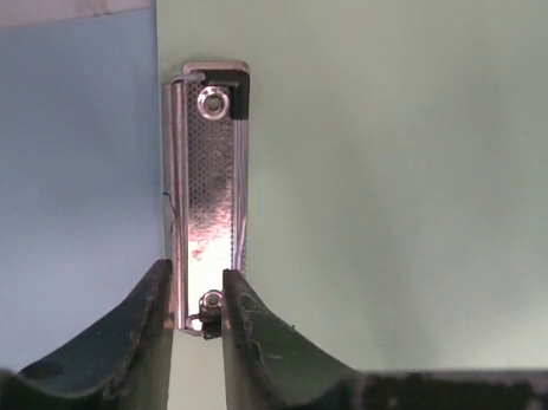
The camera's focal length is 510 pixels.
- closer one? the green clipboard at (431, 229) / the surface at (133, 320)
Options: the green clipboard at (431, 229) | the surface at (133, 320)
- the surface at (133, 320)
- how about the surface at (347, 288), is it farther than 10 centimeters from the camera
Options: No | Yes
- Yes
